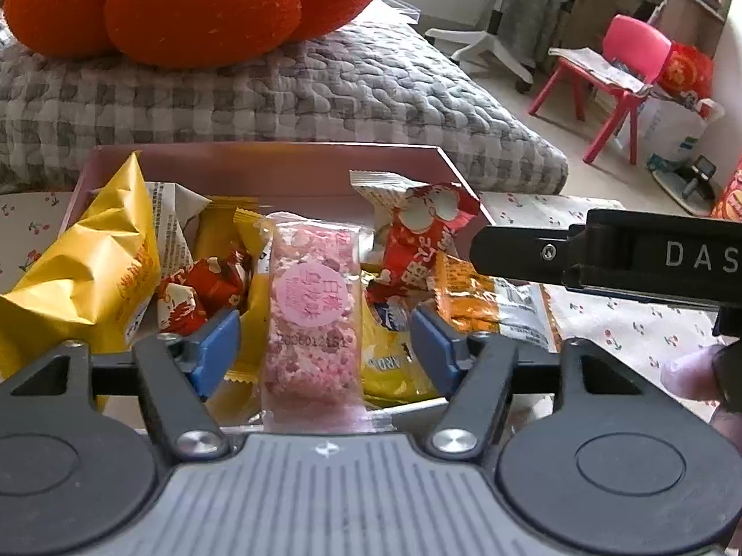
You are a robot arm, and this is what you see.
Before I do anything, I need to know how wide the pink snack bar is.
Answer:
~35 mm.
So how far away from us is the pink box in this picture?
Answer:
~309 mm.
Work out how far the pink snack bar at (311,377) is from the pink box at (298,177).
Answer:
~183 mm.
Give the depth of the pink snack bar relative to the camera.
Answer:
~147 mm.
